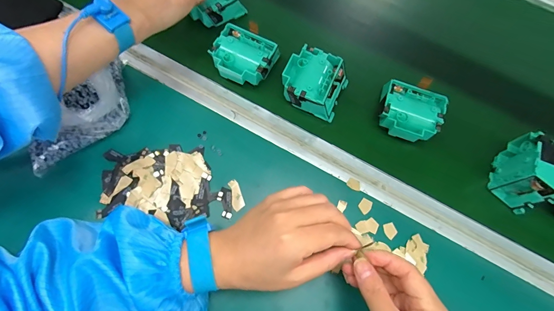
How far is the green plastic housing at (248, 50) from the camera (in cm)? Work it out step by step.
Edge pixels: (212, 42), (271, 69)
Real size ≈ 8.6 cm
Apparent size = √((271 - 212)² + (69 - 42)²) = 65 px
Focal length ≈ 310 px
Distance = focal length · real size / apparent size = 310 · 8.6 / 65 = 41.0 cm
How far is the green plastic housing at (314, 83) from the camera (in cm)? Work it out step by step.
Edge pixels: (288, 61), (347, 86)
Real size ≈ 8.4 cm
Apparent size = √((347 - 288)² + (86 - 61)²) = 64 px
Distance = focal length · real size / apparent size = 310 · 8.4 / 64 = 40.7 cm
